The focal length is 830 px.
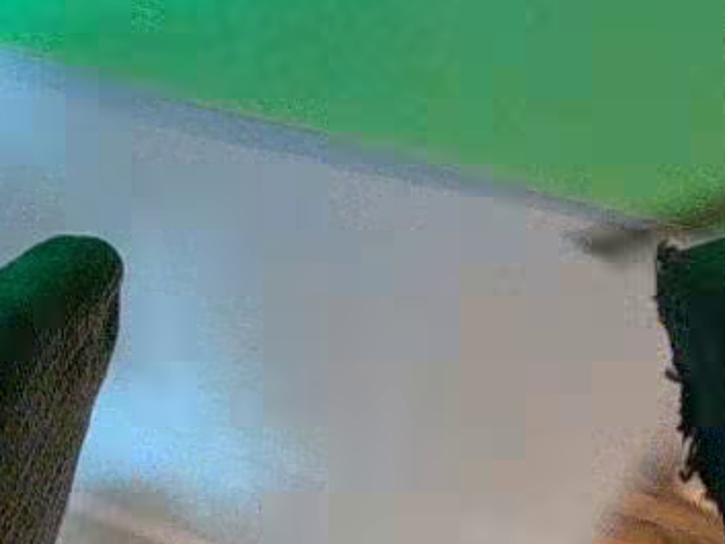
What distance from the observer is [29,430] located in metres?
0.074

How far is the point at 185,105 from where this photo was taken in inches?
15.47

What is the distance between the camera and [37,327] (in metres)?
0.078

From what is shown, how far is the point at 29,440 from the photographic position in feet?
0.244

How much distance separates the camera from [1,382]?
0.226ft

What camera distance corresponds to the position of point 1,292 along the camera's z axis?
0.267 feet
